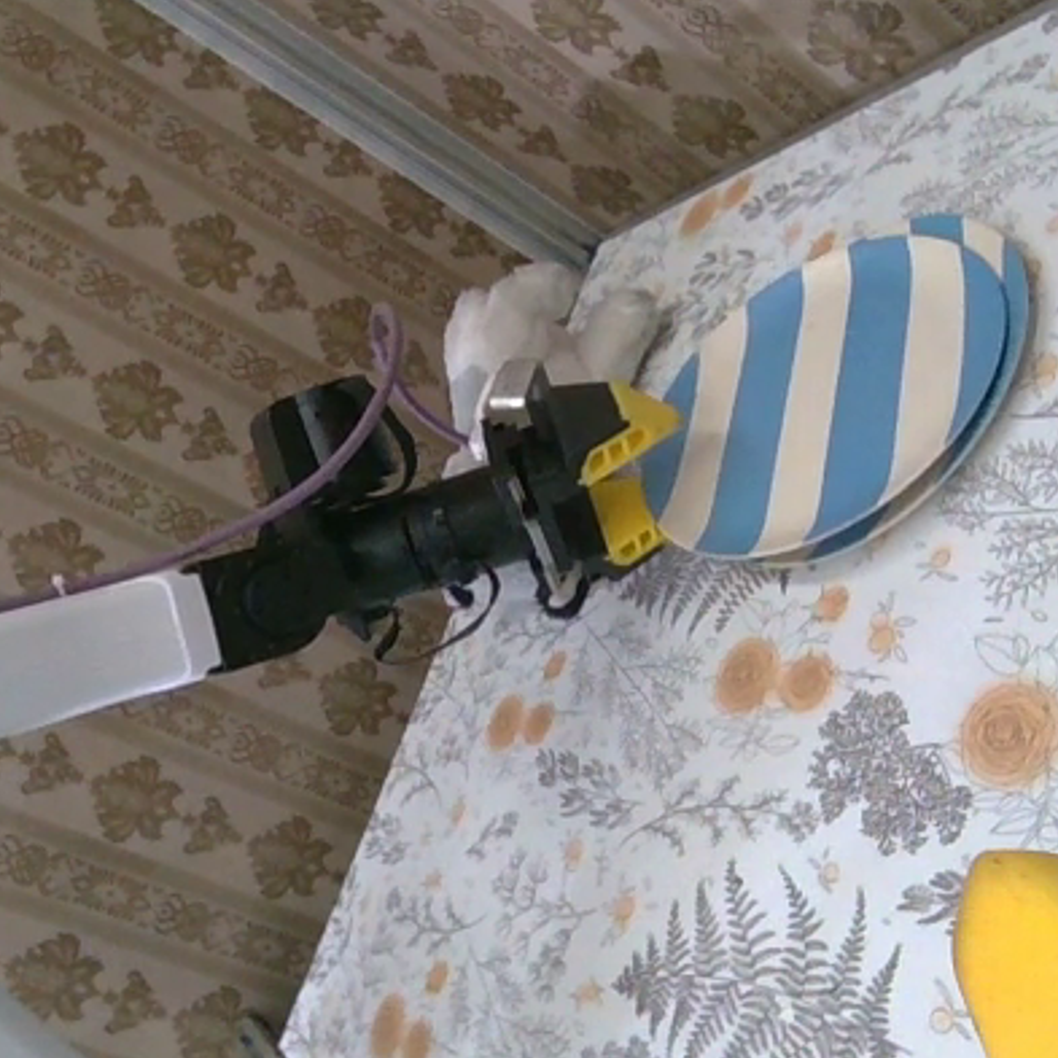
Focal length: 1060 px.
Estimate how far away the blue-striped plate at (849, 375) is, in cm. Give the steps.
True size: about 20.1 cm
Edges: (663, 531), (983, 264)
Size in the image = sqrt((983 - 663)^2 + (531 - 264)^2) = 417 px
Depth = focal length * true size / size in the image = 1060 * 20.1 / 417 = 51.1 cm
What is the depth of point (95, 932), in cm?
79.3
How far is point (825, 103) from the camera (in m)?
0.730
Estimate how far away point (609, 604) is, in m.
0.657
